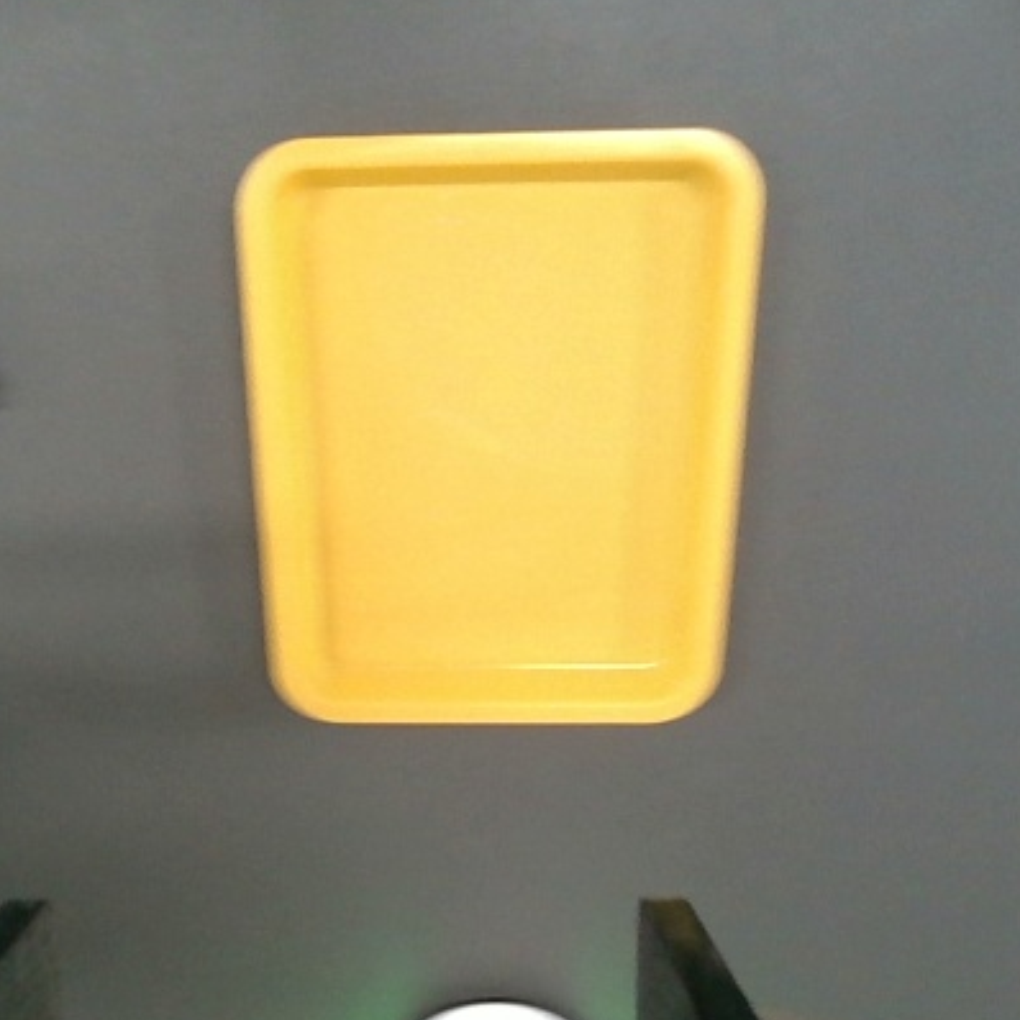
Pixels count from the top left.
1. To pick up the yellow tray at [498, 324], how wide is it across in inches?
11
